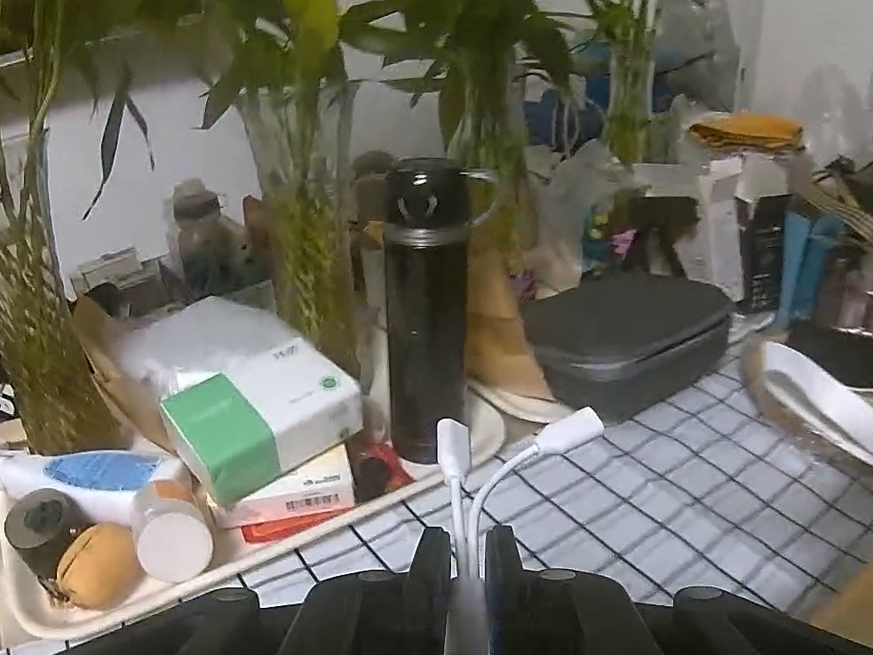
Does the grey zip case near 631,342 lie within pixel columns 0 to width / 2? No.
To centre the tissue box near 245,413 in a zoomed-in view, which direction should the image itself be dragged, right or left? Right.
